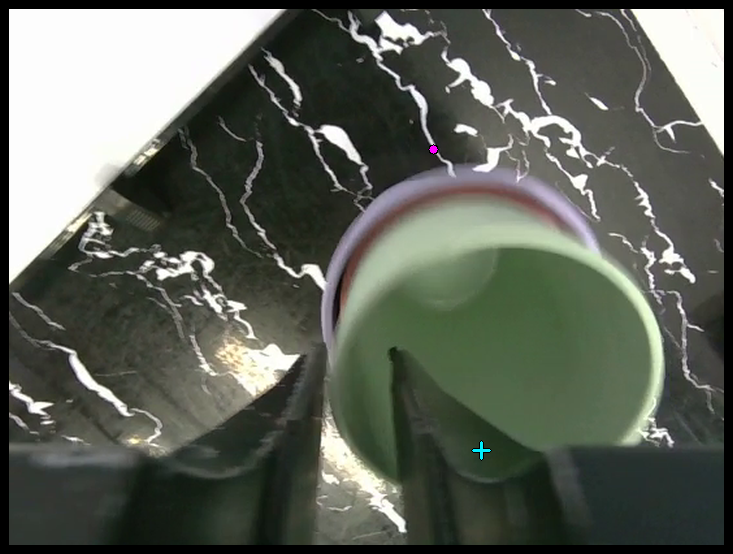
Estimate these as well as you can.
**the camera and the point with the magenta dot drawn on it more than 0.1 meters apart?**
Yes

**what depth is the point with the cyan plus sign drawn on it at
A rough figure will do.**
0.08 meters

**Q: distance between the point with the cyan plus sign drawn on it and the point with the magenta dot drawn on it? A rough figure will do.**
0.21 meters

